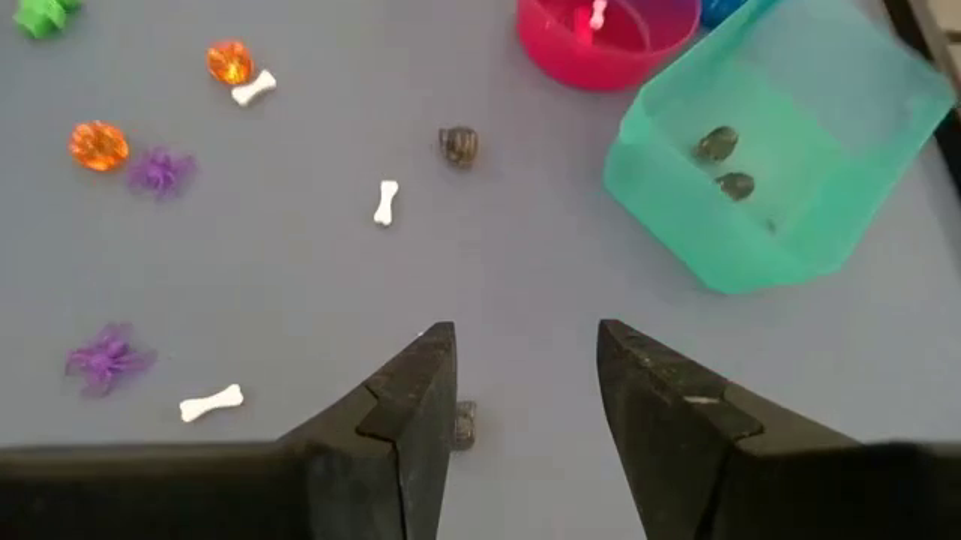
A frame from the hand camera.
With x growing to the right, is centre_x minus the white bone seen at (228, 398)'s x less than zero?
no
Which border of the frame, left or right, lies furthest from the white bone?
right
